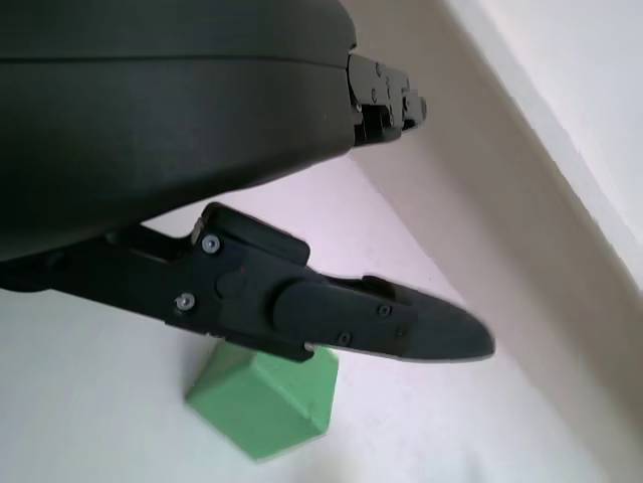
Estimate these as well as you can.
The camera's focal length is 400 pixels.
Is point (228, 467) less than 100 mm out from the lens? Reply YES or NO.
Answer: NO
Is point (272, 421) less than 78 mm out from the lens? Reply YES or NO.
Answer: NO
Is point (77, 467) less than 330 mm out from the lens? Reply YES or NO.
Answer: YES
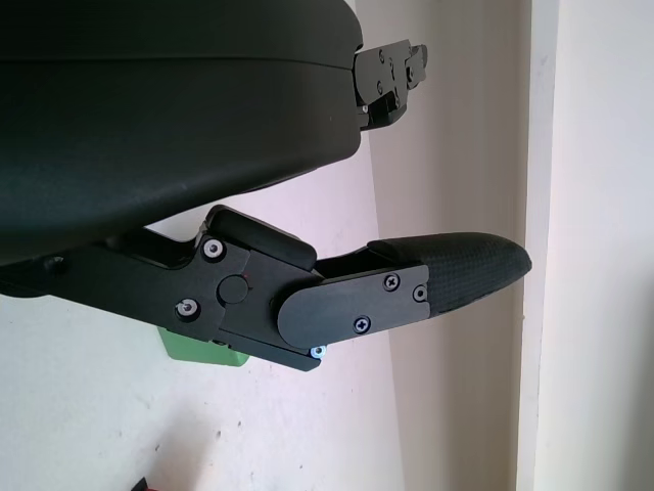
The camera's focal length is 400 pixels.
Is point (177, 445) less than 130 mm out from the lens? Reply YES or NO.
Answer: NO
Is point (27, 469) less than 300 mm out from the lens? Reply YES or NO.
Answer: YES
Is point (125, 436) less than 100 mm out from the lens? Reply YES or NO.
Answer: NO
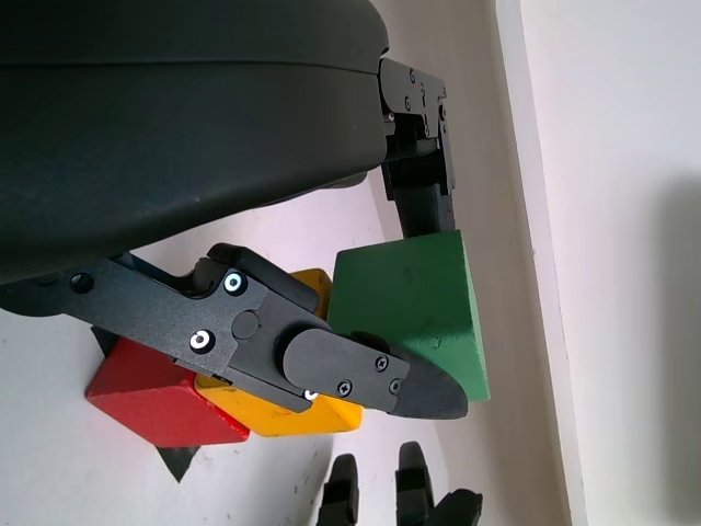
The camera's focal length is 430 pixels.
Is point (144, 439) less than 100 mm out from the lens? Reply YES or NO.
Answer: NO
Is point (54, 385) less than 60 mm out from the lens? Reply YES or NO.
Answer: NO
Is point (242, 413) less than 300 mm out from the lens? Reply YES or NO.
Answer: YES
